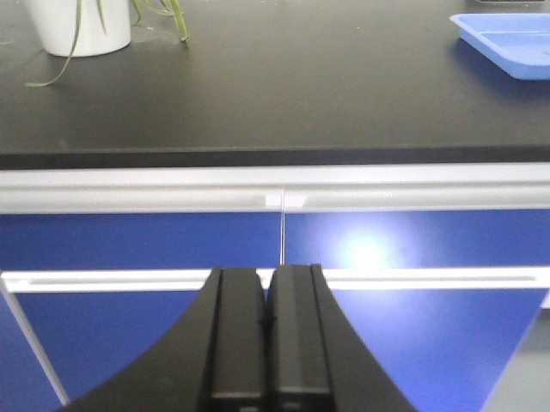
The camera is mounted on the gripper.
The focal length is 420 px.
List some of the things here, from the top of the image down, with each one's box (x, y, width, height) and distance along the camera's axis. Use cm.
white plant pot: [24, 0, 107, 57], 63.5 cm
blue plastic tray: [450, 13, 100, 67], 72.5 cm

